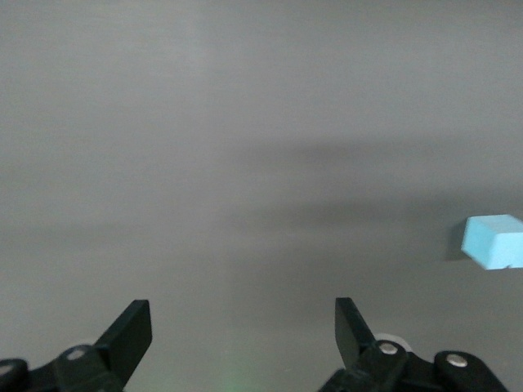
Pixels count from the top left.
Distance from the claw tips to the blue block is estimated at 430 millimeters.
